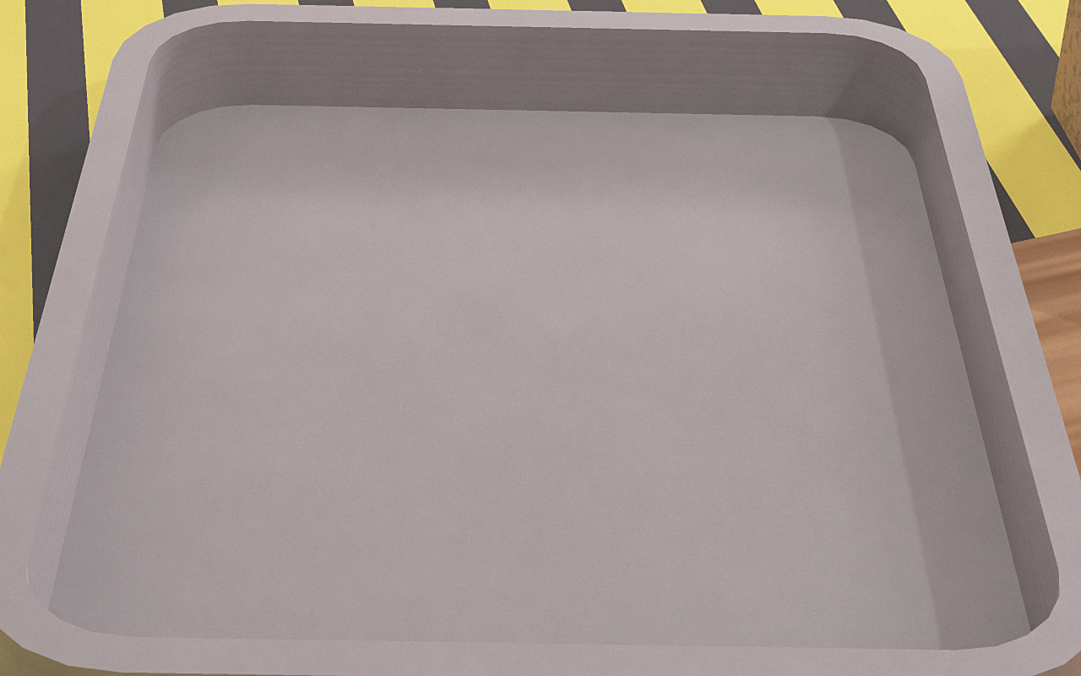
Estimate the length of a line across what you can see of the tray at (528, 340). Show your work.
Real size ≈ 17.2 cm
Edges: (35, 340), (1039, 340)
Size in pixels = 1039 − 35 = 1004 px
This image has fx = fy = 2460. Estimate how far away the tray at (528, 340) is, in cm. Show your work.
Distance = focal length × real size / size in pixels = 2460 × 17.2 / 1004 = 42.1 cm
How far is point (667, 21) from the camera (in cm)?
51.6
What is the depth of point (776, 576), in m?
0.403
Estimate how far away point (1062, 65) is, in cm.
52.6
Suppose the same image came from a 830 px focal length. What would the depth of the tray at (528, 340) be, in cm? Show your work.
Distance = focal length × real size / size in pixels = 830 × 17.2 / 1004 = 14.2 cm
